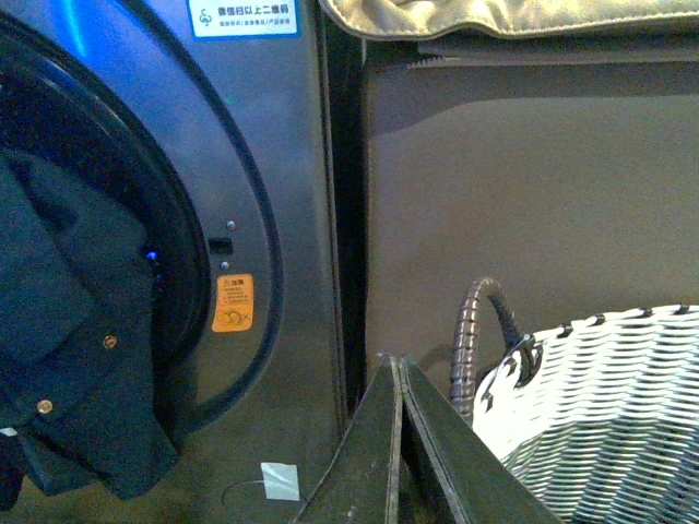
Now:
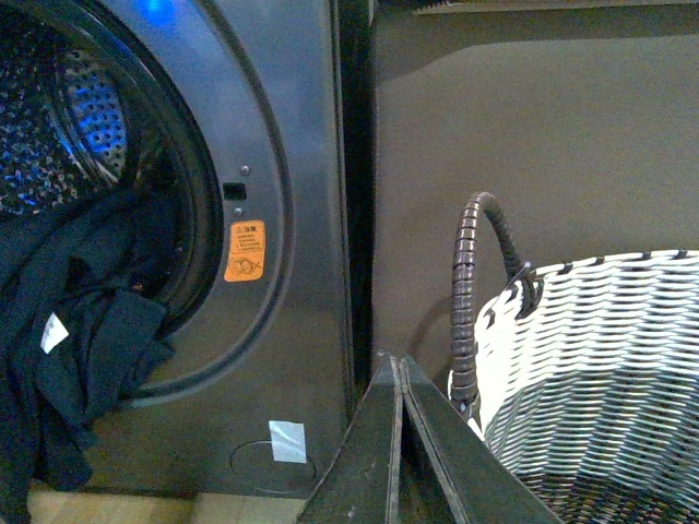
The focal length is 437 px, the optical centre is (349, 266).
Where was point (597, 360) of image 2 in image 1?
[596, 411]
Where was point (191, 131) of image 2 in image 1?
[174, 185]
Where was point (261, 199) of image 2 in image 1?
[248, 253]
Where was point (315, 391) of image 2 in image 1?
[307, 436]
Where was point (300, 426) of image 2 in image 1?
[293, 467]
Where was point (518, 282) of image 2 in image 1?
[517, 352]
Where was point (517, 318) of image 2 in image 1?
[515, 387]
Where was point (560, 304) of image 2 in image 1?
[559, 363]
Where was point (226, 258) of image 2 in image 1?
[213, 310]
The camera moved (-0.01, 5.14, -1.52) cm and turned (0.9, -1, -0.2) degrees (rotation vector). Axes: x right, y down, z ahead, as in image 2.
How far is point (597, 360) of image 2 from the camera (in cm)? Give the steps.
In image 1: (596, 411)
Lens distortion: small
With the camera's turn undone = (596, 411) rotated by (-0.9, 1, 0.2) degrees = (607, 421)
Parallax in y = 421 - 360 = 61 px
Pixels from centre = 421 - 266 = 155 px
Depth = (focal length * move down - pixels from centre * move ahead) / parallax = (437 * 5.14 - 155 * (-1.52)) / 61 = (2246.18 - (-235.6)) / 61 = 2481.78 / 61 = 40.7 cm
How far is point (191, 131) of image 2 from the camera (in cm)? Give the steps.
In image 1: (174, 185)
Lens distortion: small
With the camera's turn undone = (174, 185) rotated by (-0.9, 1, 0.2) degrees = (184, 192)
Parallax in y = 192 - 131 = 61 px
Pixels from centre = 192 - 266 = -74 px
Depth = (focal length * move down - pixels from centre * move ahead) / parallax = (437 * 5.14 - (-74) * (-1.52)) / 61 = (2246.18 - 112.48) / 61 = 2133.7 / 61 = 35.0 cm
